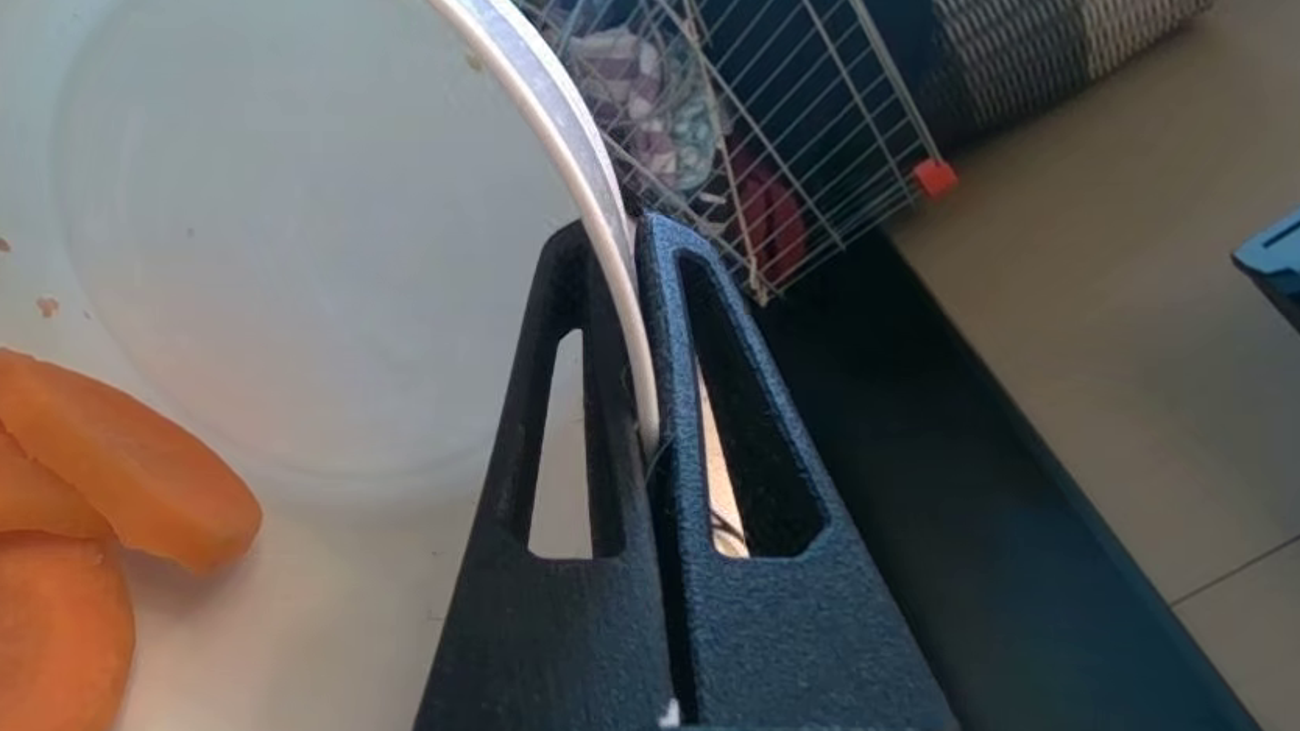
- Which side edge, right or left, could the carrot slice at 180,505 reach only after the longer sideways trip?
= right
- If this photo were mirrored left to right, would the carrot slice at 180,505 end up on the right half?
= yes
